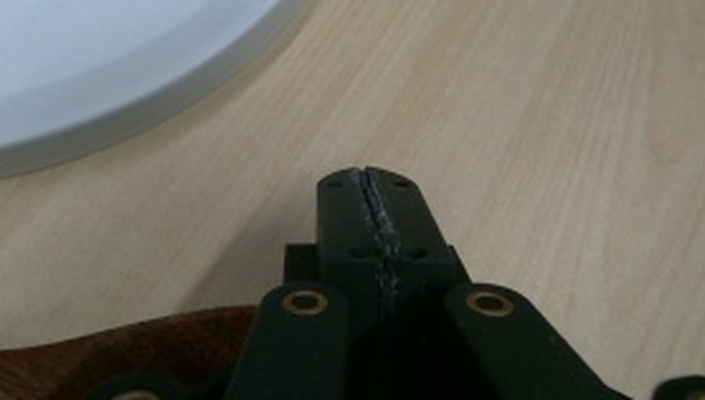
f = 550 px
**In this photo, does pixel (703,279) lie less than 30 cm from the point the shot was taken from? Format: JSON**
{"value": true}

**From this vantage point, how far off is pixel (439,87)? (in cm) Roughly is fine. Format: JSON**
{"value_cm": 14}

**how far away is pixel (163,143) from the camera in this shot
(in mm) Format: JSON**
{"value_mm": 119}

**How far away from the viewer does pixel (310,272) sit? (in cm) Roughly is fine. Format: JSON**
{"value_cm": 9}

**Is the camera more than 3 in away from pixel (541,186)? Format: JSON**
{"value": true}

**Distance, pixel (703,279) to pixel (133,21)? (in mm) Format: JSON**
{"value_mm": 144}

